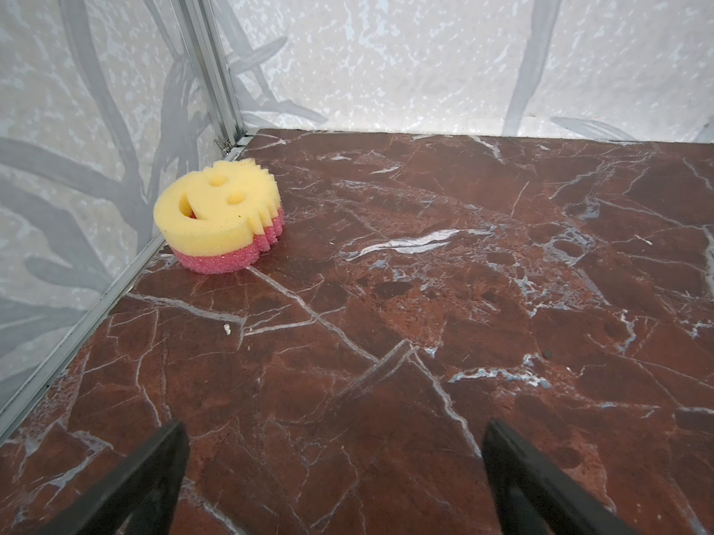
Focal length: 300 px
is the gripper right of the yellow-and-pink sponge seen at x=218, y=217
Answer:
yep
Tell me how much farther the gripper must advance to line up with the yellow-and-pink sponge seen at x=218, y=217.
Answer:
164 mm
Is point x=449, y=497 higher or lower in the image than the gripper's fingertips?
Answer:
lower
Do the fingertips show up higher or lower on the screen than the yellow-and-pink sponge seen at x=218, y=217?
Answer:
lower
